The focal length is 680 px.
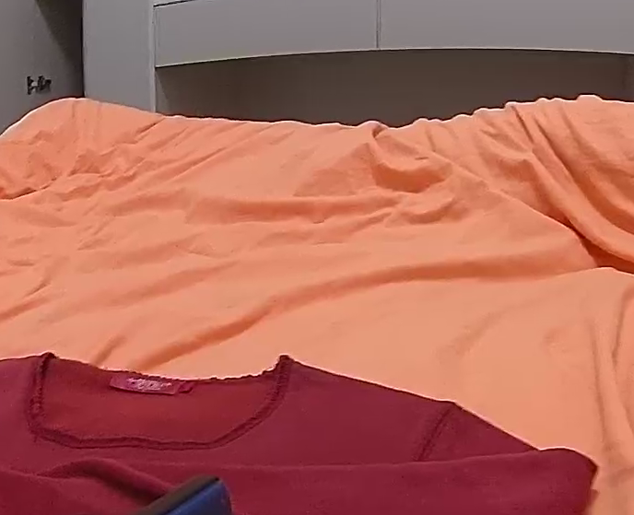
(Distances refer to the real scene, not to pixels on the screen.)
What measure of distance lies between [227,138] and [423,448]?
93.7cm

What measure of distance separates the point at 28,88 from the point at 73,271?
68.47 inches

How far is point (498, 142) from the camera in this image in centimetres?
83.1

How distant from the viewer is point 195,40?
6.379 ft

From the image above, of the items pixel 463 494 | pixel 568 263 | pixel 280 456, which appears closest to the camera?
pixel 463 494

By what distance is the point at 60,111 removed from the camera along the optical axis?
4.550ft

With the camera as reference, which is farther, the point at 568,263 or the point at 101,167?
the point at 101,167

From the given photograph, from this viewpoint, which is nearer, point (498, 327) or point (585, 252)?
point (498, 327)

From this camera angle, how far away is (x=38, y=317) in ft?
1.939

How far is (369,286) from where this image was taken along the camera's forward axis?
0.619 meters

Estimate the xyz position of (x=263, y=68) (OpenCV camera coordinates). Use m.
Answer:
(-0.177, -0.574, 2.037)

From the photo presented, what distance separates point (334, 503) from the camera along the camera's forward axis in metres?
0.286

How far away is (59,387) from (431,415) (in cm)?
24.5

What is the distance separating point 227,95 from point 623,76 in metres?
1.181

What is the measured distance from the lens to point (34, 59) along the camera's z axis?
220.3 centimetres

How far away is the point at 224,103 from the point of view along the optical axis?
6.980 feet

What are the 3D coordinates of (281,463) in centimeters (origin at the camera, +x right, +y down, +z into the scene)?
(-2.0, 10.4, 33.7)

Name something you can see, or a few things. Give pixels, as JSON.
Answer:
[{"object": "orange bed cover", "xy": [535, 287]}]
